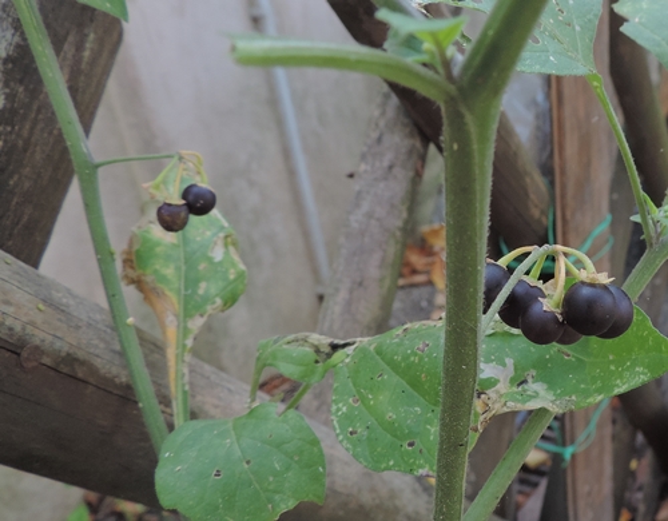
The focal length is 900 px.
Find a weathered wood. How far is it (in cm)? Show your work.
Pixel: (372, 237)
Endpoints: (323, 421), (404, 108)
Apparent size = √((404 − 323)² + (421 − 108)²) = 323 px
Physical size ≈ 13.3 cm
Depth = focal length × physical size ÷ apparent size = 900 × 13.3 ÷ 323 = 37.1 cm
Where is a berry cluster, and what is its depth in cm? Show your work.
Pixel: (559, 306)
Endpoints: (484, 294), (632, 315)
Apparent size = √((632 − 484)² + (315 − 294)²) = 149 px
Physical size ≈ 3.0 cm
Depth = focal length × physical size ÷ apparent size = 900 × 3.0 ÷ 149 = 18.1 cm
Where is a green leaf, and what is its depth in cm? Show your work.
Pixel: (185, 271)
Endpoints: (177, 162), (185, 408)
Apparent size = √((185 − 177)² + (408 − 162)²) = 246 px
Physical size ≈ 7.9 cm
Depth = focal length × physical size ÷ apparent size = 900 × 7.9 ÷ 246 = 28.9 cm
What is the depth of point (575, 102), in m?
0.370
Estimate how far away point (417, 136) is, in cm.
36.4
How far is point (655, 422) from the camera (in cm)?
48.4
